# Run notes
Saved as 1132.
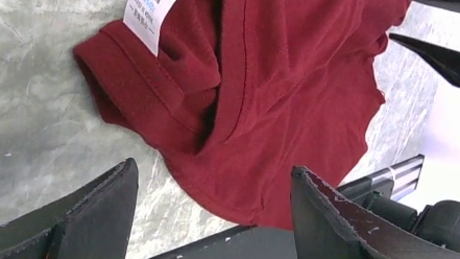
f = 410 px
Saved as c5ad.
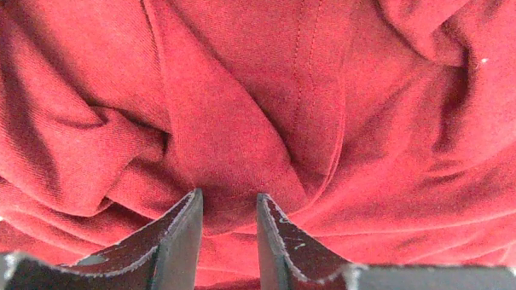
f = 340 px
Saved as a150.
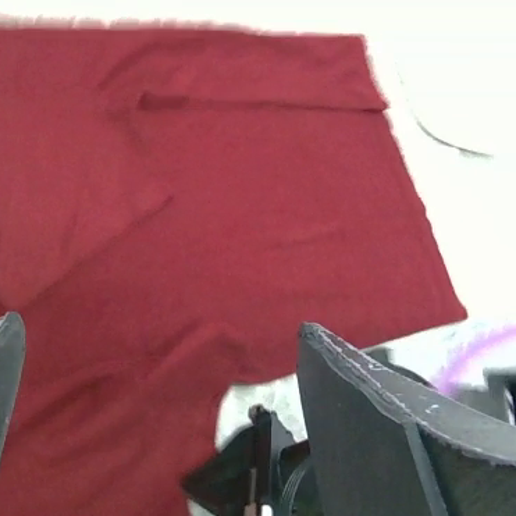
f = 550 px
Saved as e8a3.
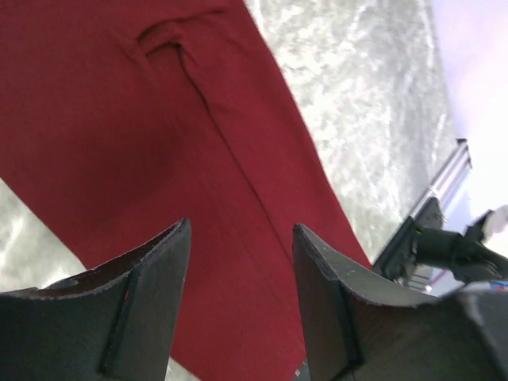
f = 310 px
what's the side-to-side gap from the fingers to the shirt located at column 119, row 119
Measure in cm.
left by 9.2
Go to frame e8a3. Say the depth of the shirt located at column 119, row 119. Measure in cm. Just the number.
22.3
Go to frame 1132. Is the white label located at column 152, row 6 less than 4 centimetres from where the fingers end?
no
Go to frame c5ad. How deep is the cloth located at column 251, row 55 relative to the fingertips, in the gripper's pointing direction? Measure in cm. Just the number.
4.8
